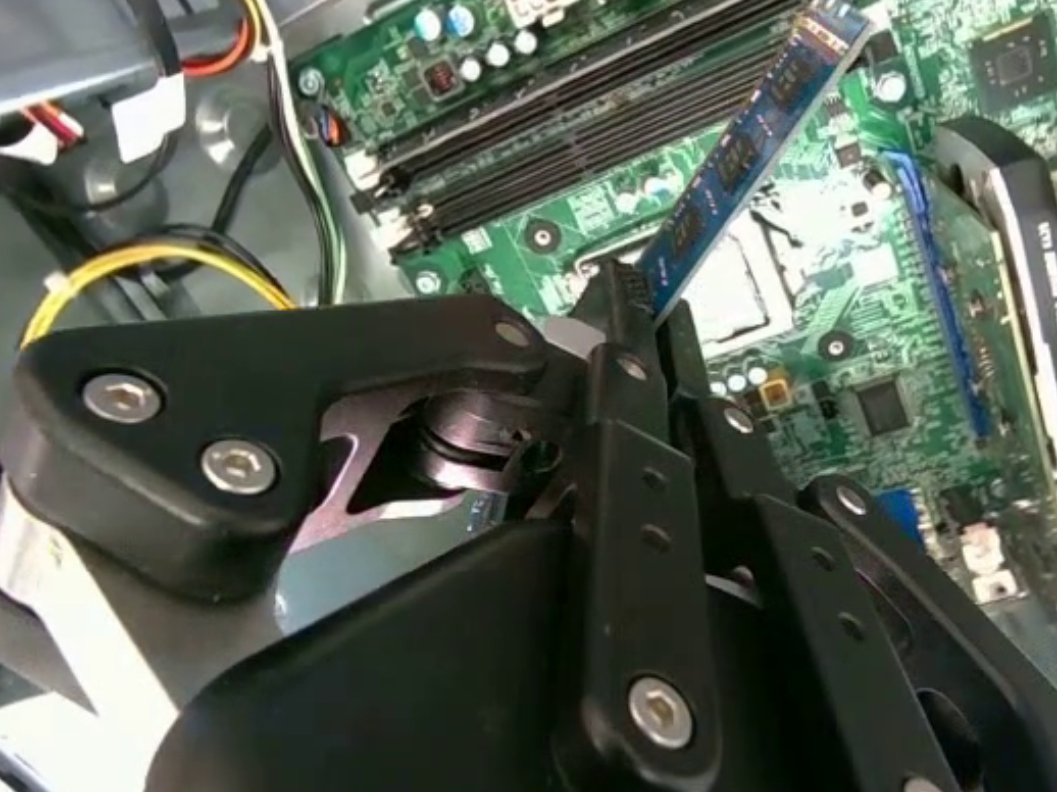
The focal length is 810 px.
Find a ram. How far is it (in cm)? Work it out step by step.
Position in the image: (751, 141)
Edge pixels: (653, 296), (848, 4)
Size in the image = sqrt((848 - 653)^2 + (296 - 4)^2) = 351 px
Real size ≈ 6.2 cm
Depth = focal length * real size / size in the image = 810 * 6.2 / 351 = 14.3 cm
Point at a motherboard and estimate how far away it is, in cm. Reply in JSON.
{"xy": [882, 397], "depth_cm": 28.1}
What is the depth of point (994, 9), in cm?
22.0
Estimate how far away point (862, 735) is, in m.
0.072
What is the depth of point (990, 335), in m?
0.213
